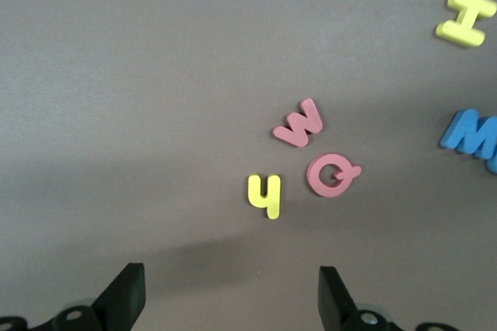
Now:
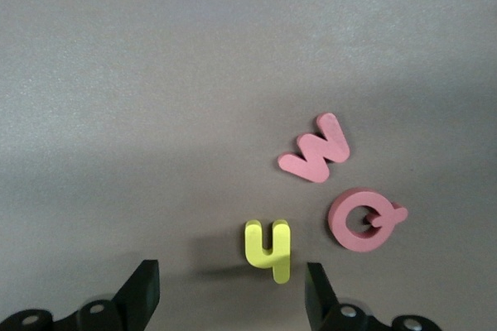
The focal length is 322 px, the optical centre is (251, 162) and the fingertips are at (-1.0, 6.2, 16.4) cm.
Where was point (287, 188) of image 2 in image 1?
[279, 150]
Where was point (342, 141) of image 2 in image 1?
[317, 118]
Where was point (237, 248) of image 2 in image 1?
[242, 193]
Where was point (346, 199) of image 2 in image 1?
[319, 159]
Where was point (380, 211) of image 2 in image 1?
[342, 168]
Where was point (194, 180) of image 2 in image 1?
[213, 144]
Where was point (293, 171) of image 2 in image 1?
[284, 138]
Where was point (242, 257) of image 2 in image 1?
[245, 199]
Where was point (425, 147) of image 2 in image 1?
[374, 125]
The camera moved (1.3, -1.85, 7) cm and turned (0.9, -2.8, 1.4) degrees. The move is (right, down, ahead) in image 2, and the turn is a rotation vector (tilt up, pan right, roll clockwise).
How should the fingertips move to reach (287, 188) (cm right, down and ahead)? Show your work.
In image 1: (279, 150)
Lens distortion: small
With the camera's turn undone = (279, 150) rotated by (-0.9, 2.8, -1.4) degrees = (295, 154)
Parallax in y = 154 − 188 = -34 px
Pixels from centre = 154 − 162 = -8 px
Depth = (focal length × move down − pixels from centre × move ahead) / parallax = (322 × (-1.85) − (-8) × 7) / (-34) = (-595.7 − (-56)) / (-34) = -539.7 / (-34) = 15.9 cm
Right of the camera = (x − centre x) × depth / focal length = (287 − 251) × 15.9 / 322 = 1.8 cm
Down from the camera = (y − centre y) × depth / focal length = (188 − 162) × 15.9 / 322 = 1.3 cm
Offset = (right, down, depth) − fingertips = (1.8, 1.3, 15.9) − (-1.0, 6.2, 16.4) = (2.8, -4.9, -0.5) cm
Between the fingers? no
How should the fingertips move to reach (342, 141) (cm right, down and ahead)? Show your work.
In image 1: (317, 118)
Lens distortion: small
With the camera's turn undone = (317, 118) rotated by (-0.9, 2.8, -1.4) degrees = (332, 121)
Parallax in y = 121 − 141 = -20 px
Pixels from centre = 121 − 162 = -41 px
Depth = (focal length × move down − pixels from centre × move ahead) / parallax = (322 × (-1.85) − (-41) × 7) / (-20) = (-595.7 − (-287)) / (-20) = -308.7 / (-20) = 15.4 cm
Right of the camera = (x − centre x) × depth / focal length = (342 − 251) × 15.4 / 322 = 4.4 cm
Down from the camera = (y − centre y) × depth / focal length = (141 − 162) × 15.4 / 322 = -1.0 cm
Offset = (right, down, depth) − fingertips = (4.4, -1.0, 15.4) − (-1.0, 6.2, 16.4) = (5.4, -7.2, -1.0) cm
Between the fingers? no
